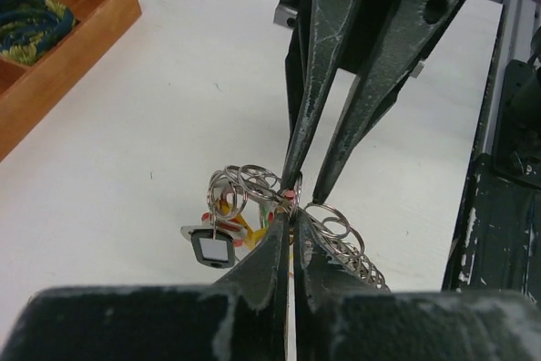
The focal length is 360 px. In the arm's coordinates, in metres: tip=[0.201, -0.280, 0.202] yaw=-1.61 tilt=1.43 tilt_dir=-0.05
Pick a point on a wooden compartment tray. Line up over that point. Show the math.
Wooden compartment tray: at (21, 93)
Going straight down, the gripper lands at: (291, 220)
Gap right in the picture ≈ -0.265 m
Gap up in the picture ≈ 0.194 m
Picture right, in the arm's axes = (cos(yaw), sin(yaw)) = (cos(-1.61), sin(-1.61)) = (-0.039, -0.999)
Picture up, in the arm's axes = (-sin(yaw), cos(yaw)) = (0.999, -0.039)
Move = gap right × picture right + gap up × picture up = -0.265 × (-0.039, -0.999) + 0.194 × (0.999, -0.039) = (0.204, 0.257) m
Goal = tip + move = (0.201, -0.280) + (0.204, 0.257) = (0.405, -0.023) m
Length of the move = √(0.204² + 0.257²) = 0.328 m
Lined up to begin with (within 0.02 m)? 0.328 ≥ 0.02, so no
